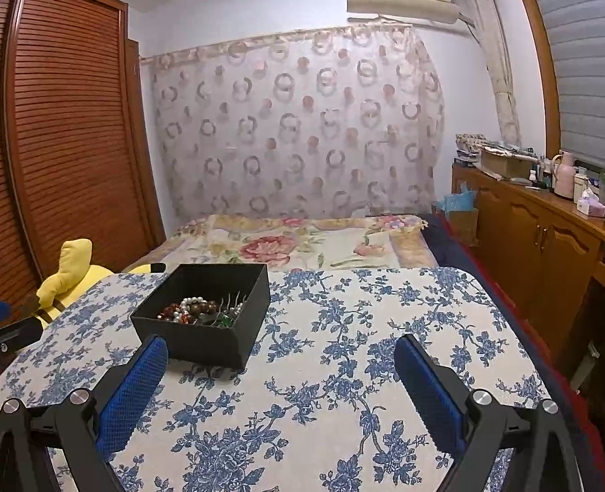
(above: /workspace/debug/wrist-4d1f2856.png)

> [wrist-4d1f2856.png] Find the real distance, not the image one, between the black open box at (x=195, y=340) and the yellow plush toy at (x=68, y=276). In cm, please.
58.5 cm
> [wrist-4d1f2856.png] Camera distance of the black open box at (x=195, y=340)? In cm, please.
25.1 cm
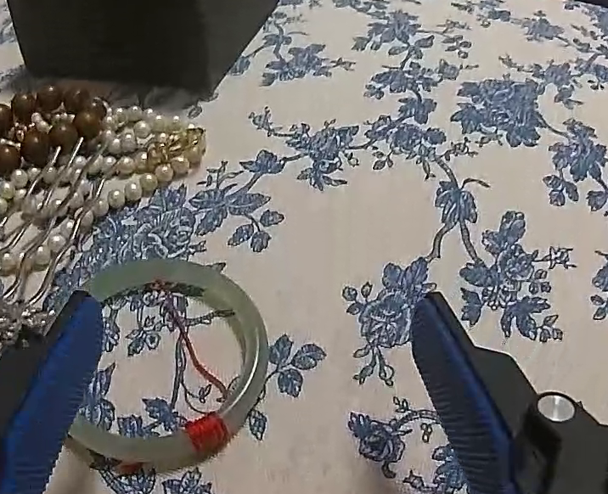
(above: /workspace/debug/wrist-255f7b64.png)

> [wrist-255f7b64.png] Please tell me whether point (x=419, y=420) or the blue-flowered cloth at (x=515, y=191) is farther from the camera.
the blue-flowered cloth at (x=515, y=191)
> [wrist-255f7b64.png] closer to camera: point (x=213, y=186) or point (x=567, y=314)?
point (x=567, y=314)
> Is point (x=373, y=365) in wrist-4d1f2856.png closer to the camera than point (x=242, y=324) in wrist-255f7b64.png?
no
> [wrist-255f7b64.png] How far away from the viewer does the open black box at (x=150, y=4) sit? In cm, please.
22.3 cm
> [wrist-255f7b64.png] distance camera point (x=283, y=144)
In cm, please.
22.8 cm
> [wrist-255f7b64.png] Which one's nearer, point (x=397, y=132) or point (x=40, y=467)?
point (x=40, y=467)
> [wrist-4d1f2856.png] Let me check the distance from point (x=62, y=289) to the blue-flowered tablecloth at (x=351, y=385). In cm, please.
73.2 cm
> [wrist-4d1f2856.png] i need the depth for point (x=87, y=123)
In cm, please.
84.4 cm
